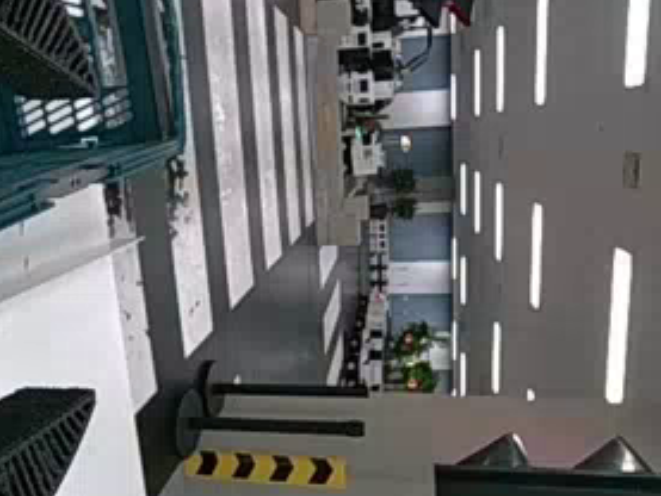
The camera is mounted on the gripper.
Query: Estimate depth: the surface at x=332, y=182.
a. 23 feet
b. 14 feet
Result: a
Query: Estimate how far from the lens the surface at x=495, y=225 is.
a. 20 feet
b. 29 feet
c. 14 feet
Result: b
Query: please estimate depth for the surface at x=227, y=220
a. 7 feet
b. 11 feet
Result: b
Query: distance the crate @ x=22, y=184 and the surface at x=196, y=330
a. 8 feet
b. 14 feet
Result: a
Query: Find the distance between the surface at x=220, y=87 and the camera.
a. 17 feet
b. 10 feet
Result: b
Query: Find the distance between the surface at x=196, y=330 and the camera.
a. 41 feet
b. 4 feet
c. 9 feet
d. 19 feet
Result: c
Query: Need to know if the crate @ x=22, y=184 is further from the camera than the surface at x=227, y=84.
a. No
b. Yes
Result: a
